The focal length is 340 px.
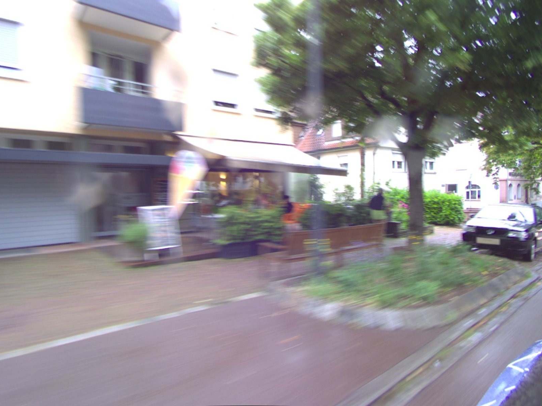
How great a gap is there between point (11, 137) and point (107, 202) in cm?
359

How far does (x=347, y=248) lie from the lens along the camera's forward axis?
6848 mm

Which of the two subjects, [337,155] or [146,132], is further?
[337,155]

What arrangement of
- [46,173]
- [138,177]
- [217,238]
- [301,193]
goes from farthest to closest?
1. [301,193]
2. [138,177]
3. [46,173]
4. [217,238]

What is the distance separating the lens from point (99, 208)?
33.0 ft

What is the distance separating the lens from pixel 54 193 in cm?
877

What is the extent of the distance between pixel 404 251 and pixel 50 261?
7685 mm

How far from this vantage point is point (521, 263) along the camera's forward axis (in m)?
8.24

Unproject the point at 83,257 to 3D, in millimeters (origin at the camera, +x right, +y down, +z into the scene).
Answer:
(-4055, 1147, 7031)

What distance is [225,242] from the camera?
747 centimetres

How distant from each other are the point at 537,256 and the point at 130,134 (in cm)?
1151

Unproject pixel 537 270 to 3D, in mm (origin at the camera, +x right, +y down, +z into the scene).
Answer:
(5494, 1350, 7368)

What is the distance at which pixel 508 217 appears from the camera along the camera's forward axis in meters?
10.7

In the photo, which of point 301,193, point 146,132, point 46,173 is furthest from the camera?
point 301,193

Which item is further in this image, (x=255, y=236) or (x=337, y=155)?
(x=337, y=155)

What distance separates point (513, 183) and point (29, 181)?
143ft

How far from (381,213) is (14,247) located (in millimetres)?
10127

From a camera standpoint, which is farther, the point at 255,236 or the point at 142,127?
the point at 142,127

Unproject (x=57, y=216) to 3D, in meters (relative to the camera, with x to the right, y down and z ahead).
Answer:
(-5.83, 0.36, 8.81)

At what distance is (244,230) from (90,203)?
17.3ft

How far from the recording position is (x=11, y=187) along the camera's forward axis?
8.12 meters

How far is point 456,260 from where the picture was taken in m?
6.84

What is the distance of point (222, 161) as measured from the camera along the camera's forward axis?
1080cm
